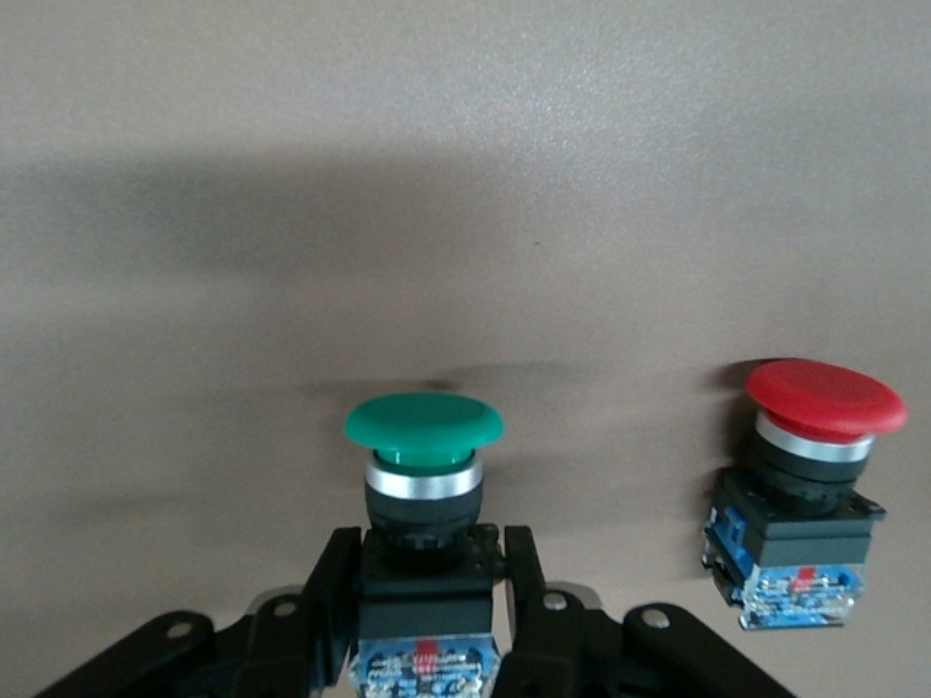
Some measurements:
1. length the green-capped button located at column 428, row 432 please
(in mm) A rough figure will do. Answer in a sentence.
The length of the green-capped button located at column 428, row 432 is about 37 millimetres.
2. How far into the scene is the red-capped button located at column 819, row 400, counting from the camera, in mm? A rough figure will do. Answer in a sentence.
In camera coordinates, the red-capped button located at column 819, row 400 has a depth of 145 millimetres.
